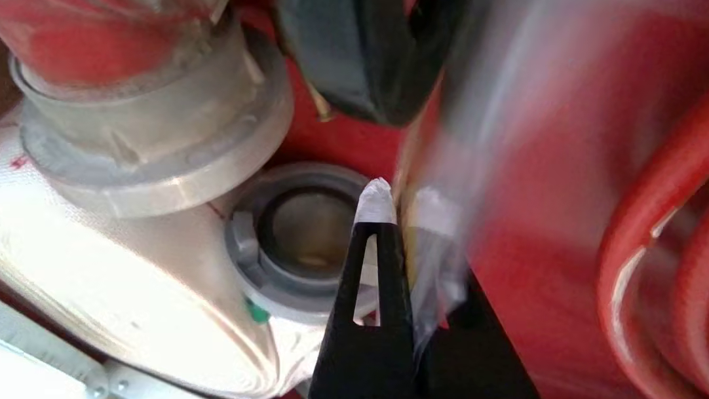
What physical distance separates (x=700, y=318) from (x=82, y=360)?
43.6 cm

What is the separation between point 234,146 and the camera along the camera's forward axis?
0.154 m

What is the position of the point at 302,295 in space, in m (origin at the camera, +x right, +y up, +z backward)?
(-0.029, -0.053, -0.235)

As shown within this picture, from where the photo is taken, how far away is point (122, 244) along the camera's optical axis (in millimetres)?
203

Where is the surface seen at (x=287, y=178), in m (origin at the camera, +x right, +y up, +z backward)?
(-0.042, 0.013, -0.269)

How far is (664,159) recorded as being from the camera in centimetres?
15.6

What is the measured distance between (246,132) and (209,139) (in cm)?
1.3

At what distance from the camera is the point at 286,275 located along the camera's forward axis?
234mm

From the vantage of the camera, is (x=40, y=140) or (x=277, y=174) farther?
(x=277, y=174)

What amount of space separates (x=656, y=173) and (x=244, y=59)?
6.25 inches

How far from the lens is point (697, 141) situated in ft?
0.470

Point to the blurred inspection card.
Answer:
[457,139]

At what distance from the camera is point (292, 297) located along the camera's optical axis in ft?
0.767

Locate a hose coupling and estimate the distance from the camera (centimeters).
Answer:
[297, 227], 26.0 centimeters

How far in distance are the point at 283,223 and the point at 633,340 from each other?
0.195 metres

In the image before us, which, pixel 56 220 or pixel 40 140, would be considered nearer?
pixel 40 140

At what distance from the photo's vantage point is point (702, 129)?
141mm

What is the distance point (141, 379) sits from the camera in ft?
1.264

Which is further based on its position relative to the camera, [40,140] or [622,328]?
[622,328]
